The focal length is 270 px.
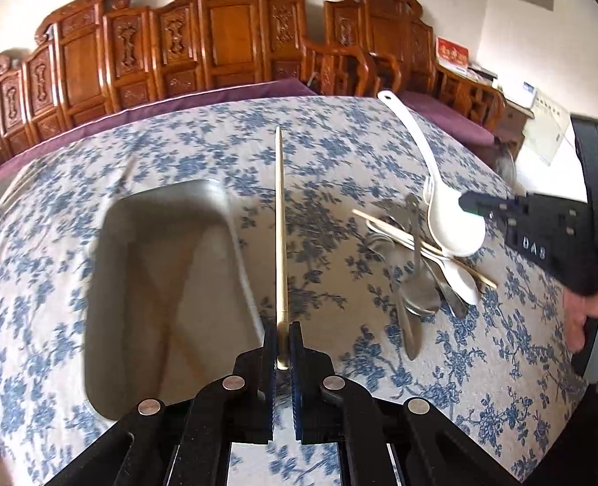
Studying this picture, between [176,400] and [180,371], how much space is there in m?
0.023

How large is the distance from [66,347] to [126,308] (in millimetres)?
78

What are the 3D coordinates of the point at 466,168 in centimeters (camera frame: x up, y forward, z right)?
(15.0, 44.6, 32.8)

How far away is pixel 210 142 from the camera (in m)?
0.419

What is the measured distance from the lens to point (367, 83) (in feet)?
2.336

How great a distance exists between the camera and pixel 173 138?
43.2 cm

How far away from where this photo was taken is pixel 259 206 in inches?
12.18

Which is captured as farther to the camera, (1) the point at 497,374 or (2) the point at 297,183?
(2) the point at 297,183

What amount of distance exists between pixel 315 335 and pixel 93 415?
0.651 feet

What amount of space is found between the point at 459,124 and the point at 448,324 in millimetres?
1068

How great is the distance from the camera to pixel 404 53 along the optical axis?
116.5 cm

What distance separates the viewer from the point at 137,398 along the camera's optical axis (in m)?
0.153

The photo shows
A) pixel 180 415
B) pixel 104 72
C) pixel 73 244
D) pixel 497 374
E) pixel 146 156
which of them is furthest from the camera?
pixel 104 72

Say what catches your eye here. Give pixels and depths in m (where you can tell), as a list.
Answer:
- desk (195, 138): 0.428 m
- grey rectangular metal tray (213, 191): 0.253 m
- chopstick (279, 227)

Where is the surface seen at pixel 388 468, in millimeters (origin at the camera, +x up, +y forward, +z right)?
(-46, 39, 20)

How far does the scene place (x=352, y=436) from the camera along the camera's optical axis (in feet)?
0.167

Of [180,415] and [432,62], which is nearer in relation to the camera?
[180,415]

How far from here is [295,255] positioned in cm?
26.3
